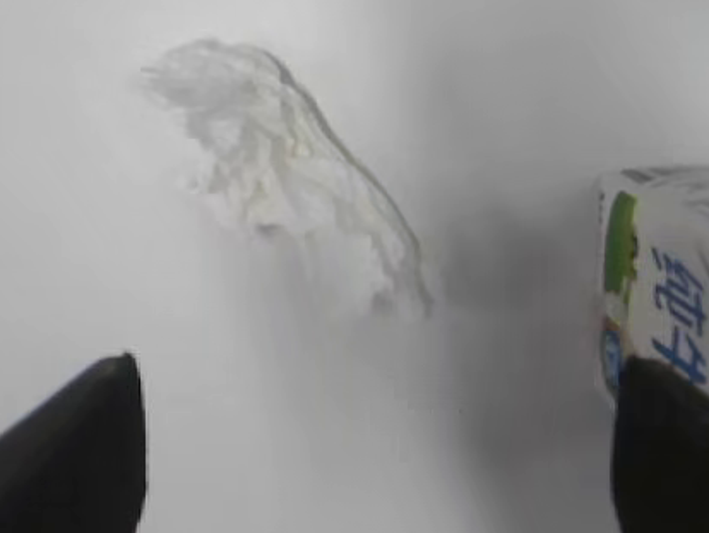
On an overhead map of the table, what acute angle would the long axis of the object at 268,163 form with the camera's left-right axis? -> 52 deg
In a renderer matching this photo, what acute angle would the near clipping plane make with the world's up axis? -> 74 deg
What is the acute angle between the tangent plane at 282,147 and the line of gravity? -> 47 deg
